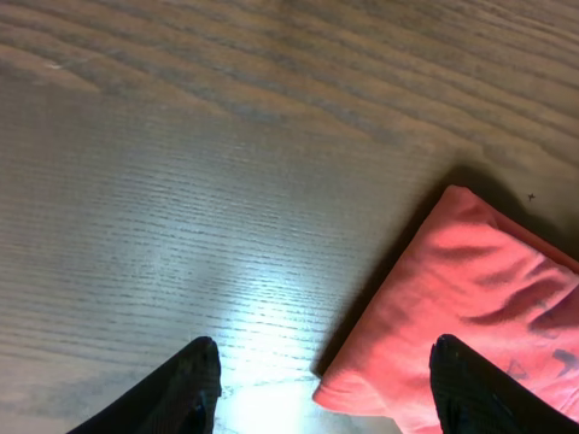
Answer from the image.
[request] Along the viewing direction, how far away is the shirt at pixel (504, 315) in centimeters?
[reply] about 22.7 centimeters
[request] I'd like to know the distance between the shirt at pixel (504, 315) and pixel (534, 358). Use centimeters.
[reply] about 3.5 centimeters
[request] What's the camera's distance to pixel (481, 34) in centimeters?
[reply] about 23.3 centimeters
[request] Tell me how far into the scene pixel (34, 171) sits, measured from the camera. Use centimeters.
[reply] about 24.1 centimeters
